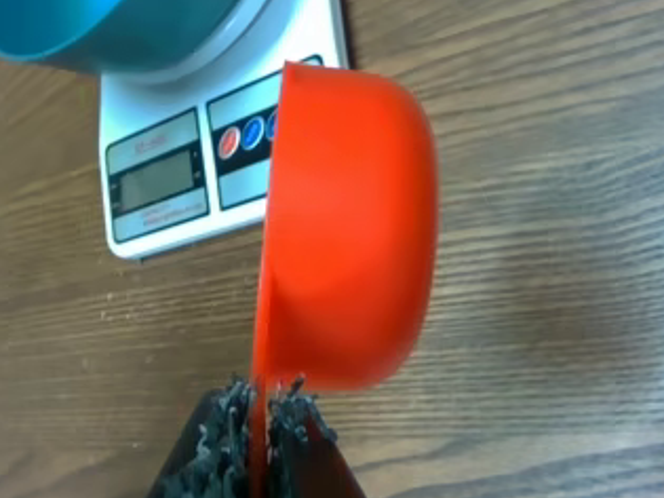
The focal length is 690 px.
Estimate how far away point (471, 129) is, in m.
0.28
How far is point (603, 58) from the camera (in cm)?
25.1
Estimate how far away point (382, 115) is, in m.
0.11
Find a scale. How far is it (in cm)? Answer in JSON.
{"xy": [186, 117], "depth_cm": 34.4}
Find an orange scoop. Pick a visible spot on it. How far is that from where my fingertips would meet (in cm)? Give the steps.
Where the fingertips would meet: at (271, 428), depth ≈ 9.5 cm
Orange scoop: at (350, 218), depth ≈ 10.6 cm
Ahead = object depth - fingertip depth = 10.6 - 9.5 = 1.1 cm
Right of the fingertips ≈ 1.2 cm
Down from the fingertips ≈ -2.8 cm
Total distance = √(ahead² + right² + down²) = √(1.1² + 1.2² + (-2.8)²) = 3.2 cm
